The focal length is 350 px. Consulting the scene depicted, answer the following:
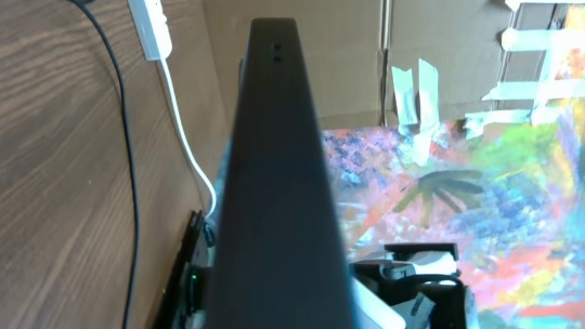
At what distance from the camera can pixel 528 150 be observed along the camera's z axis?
1.094m

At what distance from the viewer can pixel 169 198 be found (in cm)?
54.1

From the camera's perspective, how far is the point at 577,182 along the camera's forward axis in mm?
1166

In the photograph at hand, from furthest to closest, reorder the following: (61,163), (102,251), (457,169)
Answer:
(457,169)
(102,251)
(61,163)

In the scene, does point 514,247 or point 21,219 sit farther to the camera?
point 514,247

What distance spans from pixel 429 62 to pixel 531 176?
1.825 feet

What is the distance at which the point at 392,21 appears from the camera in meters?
0.857

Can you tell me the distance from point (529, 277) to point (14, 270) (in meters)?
1.655

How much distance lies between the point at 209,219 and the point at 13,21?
19.06 inches

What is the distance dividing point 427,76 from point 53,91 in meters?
0.870

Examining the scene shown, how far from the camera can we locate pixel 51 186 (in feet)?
0.946

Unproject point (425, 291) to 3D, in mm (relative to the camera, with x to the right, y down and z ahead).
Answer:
(104, 100, 283)

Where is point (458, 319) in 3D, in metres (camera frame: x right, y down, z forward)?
(0.121, 0.114, 0.264)

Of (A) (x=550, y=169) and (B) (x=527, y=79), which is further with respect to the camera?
(A) (x=550, y=169)

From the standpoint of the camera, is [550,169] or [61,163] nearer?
[61,163]

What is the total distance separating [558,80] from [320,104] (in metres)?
0.651

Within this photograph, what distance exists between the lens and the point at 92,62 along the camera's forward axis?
0.359m

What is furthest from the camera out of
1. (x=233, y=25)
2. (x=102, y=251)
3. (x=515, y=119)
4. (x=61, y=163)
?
(x=515, y=119)

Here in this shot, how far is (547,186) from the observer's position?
1.168 m

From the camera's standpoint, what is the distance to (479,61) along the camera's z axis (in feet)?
3.035

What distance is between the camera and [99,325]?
0.343m

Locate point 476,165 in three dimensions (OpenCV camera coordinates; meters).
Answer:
(0.566, 0.001, 1.110)

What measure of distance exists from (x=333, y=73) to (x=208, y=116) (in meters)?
0.346
